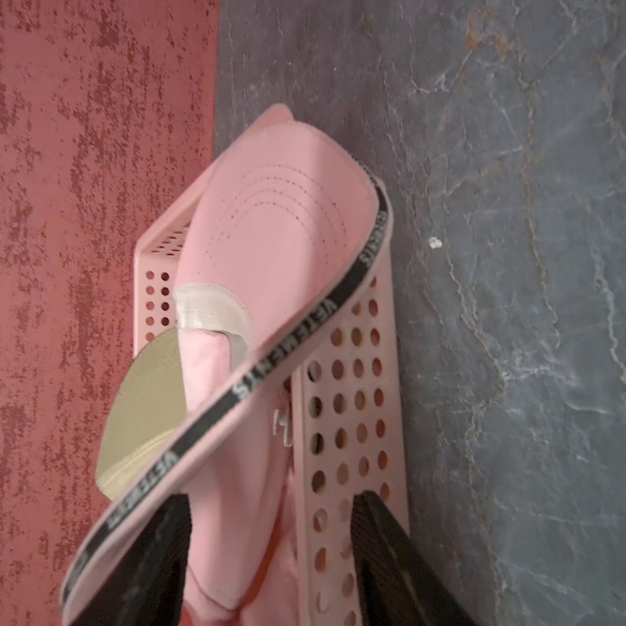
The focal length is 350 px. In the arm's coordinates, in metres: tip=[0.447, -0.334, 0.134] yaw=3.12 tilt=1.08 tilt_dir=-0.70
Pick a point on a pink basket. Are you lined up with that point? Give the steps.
Pink basket: pixel (346, 387)
Where the gripper would land, going straight down: (486, 445)
Error right in the picture ≈ -0.038 m
Error up in the picture ≈ 0.024 m
Picture right, in the arm's axes = (cos(yaw), sin(yaw)) = (cos(3.12), sin(3.12)) = (-1.000, 0.022)
Picture up, in the arm's axes = (-sin(yaw), cos(yaw)) = (-0.022, -1.000)
Move = error right × picture right + error up × picture up = -0.038 × (-1.000, 0.022) + 0.024 × (-0.022, -1.000) = (0.037, -0.025) m
Target = tip + move = (0.447, -0.334) + (0.037, -0.025) = (0.484, -0.359) m
Distance to move = √(0.037² + (-0.025)²) = 0.045 m
Lined up (within 0.02 m)? 0.045 ≥ 0.02, so no
